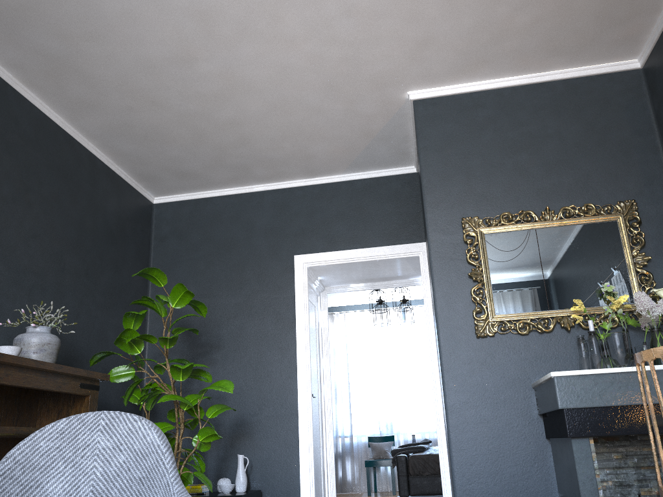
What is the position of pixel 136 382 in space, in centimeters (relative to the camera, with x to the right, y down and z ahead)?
(-127, 82, 376)

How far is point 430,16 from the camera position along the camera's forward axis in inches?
130

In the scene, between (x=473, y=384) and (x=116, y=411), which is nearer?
(x=116, y=411)

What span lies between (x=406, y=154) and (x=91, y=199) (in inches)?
101

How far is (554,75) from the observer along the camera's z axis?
3848 mm

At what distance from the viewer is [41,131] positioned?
12.8ft

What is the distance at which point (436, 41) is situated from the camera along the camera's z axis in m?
3.50

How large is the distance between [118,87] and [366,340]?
6.35 meters

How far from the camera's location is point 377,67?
3.72 metres

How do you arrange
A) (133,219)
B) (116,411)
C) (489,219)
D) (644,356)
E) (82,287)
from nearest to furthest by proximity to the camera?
(644,356), (116,411), (489,219), (82,287), (133,219)

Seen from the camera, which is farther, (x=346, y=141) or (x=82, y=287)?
(x=346, y=141)

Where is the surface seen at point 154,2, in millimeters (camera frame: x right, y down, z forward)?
(-956, -1376, 3099)

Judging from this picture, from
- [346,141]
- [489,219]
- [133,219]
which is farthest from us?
[133,219]

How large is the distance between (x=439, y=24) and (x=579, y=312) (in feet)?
6.14

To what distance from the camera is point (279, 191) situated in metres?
5.26

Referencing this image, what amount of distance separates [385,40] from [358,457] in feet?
22.4

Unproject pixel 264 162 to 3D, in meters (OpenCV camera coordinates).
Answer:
(-0.57, -0.81, 4.88)

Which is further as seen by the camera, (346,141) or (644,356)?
(346,141)

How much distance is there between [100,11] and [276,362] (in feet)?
9.43

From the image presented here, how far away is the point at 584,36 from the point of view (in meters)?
3.52

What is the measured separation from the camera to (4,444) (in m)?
3.22

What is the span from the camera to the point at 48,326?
11.0ft

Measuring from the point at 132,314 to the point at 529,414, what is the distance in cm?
260
